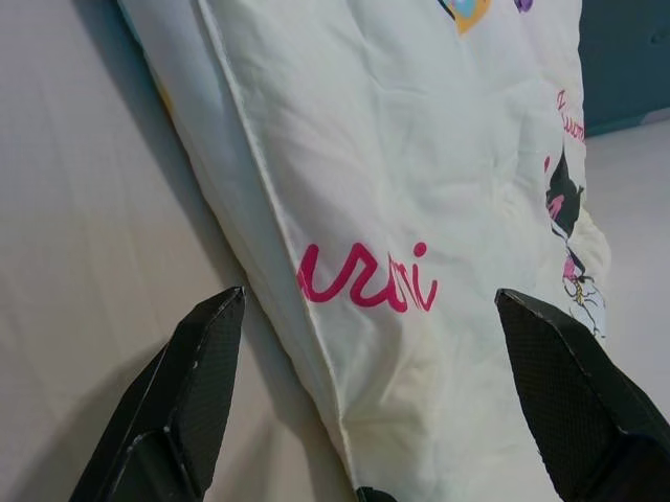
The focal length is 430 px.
Prompt: Which lies at a shorter distance from the camera: point (18, 245) or point (423, 70)?
Response: Point (18, 245), by the look of it.

Prompt: what's the real distance point (18, 245) to point (213, 333)
I need it in mm.
Response: 58mm

Prompt: Please report the distance between the lens and point (574, 472). I need it in mm.
Response: It's roughly 77mm from the lens.

Prompt: How far away from the viewer does point (202, 423) sit (mm)?
Response: Depth: 78mm.

Prompt: How far from point (202, 423) is point (26, 230) (mm)?
Response: approx 69mm

